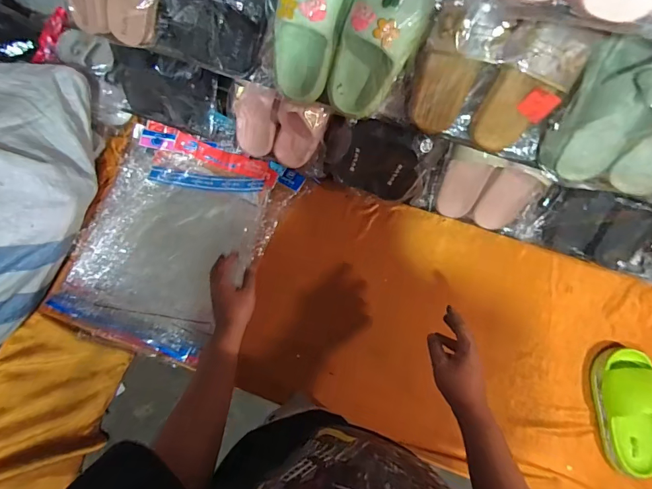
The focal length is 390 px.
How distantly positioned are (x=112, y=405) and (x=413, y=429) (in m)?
1.156

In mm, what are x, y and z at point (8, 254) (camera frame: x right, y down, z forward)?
(-588, 17, 696)

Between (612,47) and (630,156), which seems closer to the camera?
(612,47)

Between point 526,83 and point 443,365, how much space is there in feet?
1.368

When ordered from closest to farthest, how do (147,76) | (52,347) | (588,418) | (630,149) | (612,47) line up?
(612,47), (630,149), (147,76), (588,418), (52,347)

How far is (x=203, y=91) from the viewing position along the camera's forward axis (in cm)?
79.4

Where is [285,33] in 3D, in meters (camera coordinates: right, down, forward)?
(-0.058, -0.300, 0.543)

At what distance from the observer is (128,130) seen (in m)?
0.966

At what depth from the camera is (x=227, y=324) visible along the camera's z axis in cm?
63.7

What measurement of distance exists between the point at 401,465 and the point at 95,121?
1.029 m

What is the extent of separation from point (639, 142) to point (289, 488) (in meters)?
0.594

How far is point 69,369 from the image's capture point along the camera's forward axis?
41.64 inches

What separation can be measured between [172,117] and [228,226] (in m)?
0.269

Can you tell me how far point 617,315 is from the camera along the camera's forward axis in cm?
91.0

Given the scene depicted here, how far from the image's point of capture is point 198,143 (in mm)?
904

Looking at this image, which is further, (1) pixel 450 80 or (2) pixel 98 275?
(2) pixel 98 275

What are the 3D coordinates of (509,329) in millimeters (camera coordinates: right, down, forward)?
(396, 182, 894)

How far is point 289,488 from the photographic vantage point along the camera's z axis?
11.32 inches

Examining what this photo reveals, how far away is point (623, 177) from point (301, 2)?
50.2cm

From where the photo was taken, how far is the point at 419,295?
0.917 m

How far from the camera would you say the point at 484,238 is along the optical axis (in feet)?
3.098

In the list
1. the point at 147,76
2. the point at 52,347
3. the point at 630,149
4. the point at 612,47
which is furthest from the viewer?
the point at 52,347

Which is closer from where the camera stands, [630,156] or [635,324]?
[630,156]
